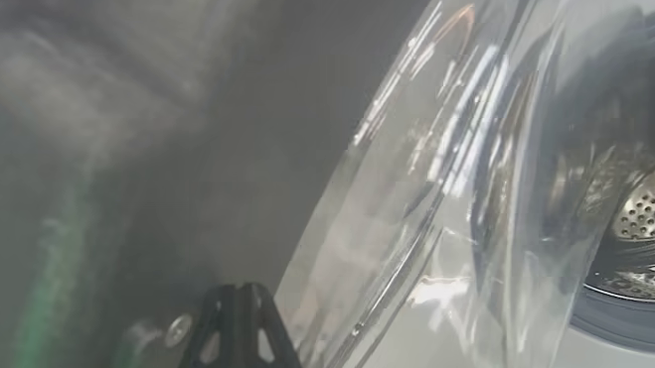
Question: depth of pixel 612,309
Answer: Pixel 612,309 sits about 53.8 centimeters away.

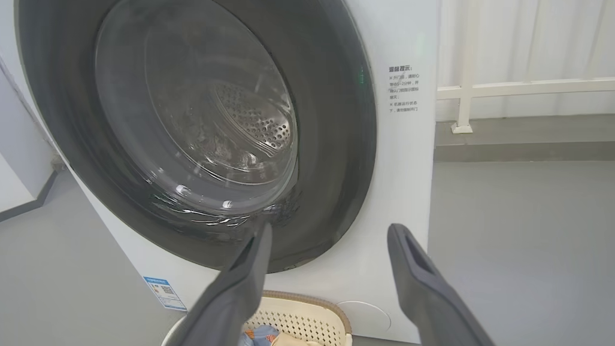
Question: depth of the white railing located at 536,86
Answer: The white railing located at 536,86 sits about 103.8 centimeters away.

